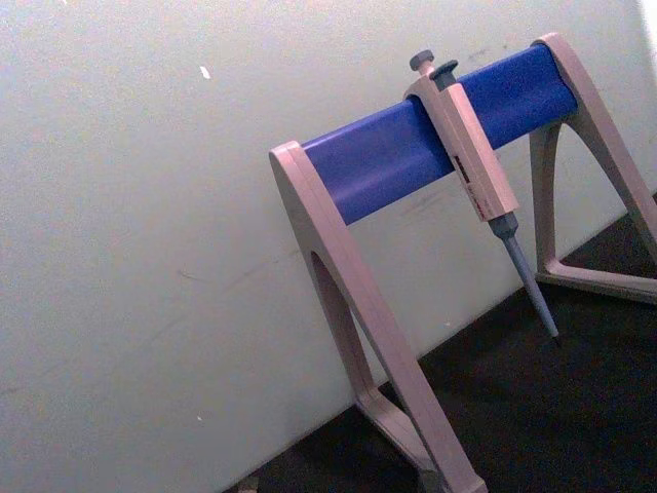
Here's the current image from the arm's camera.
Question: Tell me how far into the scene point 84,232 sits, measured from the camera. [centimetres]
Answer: 35.4 centimetres

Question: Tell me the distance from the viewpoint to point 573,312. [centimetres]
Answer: 41.4 centimetres

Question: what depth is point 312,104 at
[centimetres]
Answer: 40.4 centimetres

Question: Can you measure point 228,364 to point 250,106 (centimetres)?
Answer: 25.9 centimetres

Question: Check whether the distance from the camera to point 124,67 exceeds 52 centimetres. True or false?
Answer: false

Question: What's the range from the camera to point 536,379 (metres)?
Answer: 0.369 metres

